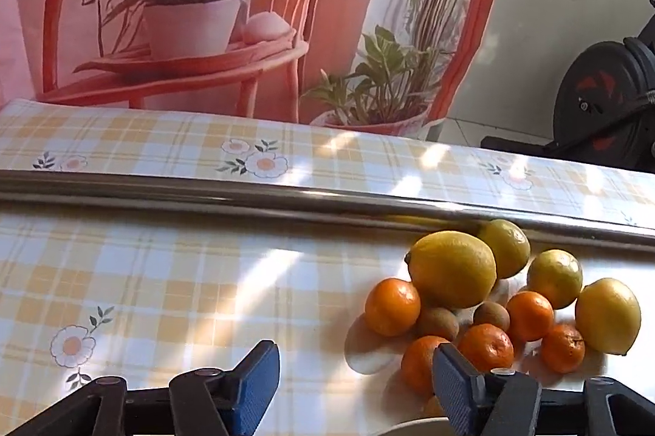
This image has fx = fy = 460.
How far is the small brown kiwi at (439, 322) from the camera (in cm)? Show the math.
True size ≈ 2.8 cm
Edge pixels: (417, 319), (459, 326)
Size in the image = √((459 - 417)² + (326 - 319)²) = 43 px
Depth = focal length · true size / size in the image = 460 · 2.8 / 43 = 30.0 cm
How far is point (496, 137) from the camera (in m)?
1.477
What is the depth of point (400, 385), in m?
0.280
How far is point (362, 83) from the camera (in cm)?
86.6
